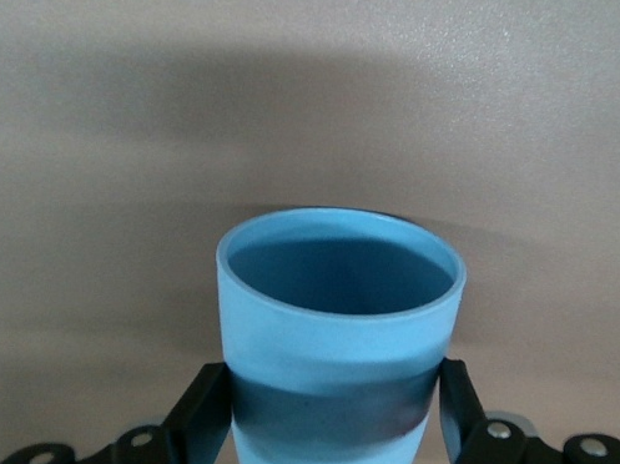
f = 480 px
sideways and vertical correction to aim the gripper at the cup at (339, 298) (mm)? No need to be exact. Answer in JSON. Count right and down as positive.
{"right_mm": 1, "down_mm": -19}
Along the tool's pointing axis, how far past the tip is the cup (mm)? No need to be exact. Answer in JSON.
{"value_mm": 29}
